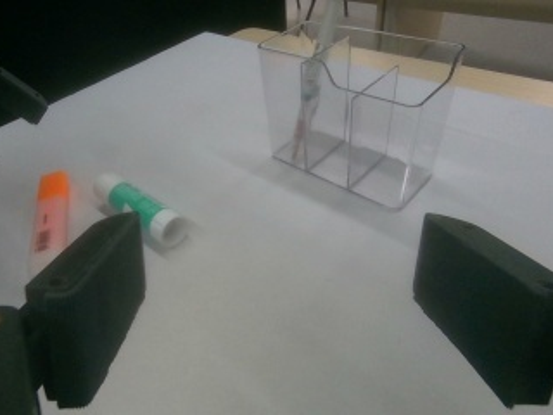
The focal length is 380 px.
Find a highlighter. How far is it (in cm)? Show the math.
Location: (50, 222)
Edges: (34, 218), (67, 220)
Apparent size = sqrt((67 - 34)^2 + (220 - 218)^2) = 33 px
Real size: about 2.6 cm
Depth = focal length * real size / apparent size = 380 * 2.6 / 33 = 29.9 cm
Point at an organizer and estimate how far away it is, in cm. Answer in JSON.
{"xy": [432, 95], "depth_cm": 22.2}
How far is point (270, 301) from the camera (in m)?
0.23
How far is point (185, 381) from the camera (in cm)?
20.6
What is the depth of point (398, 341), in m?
0.21
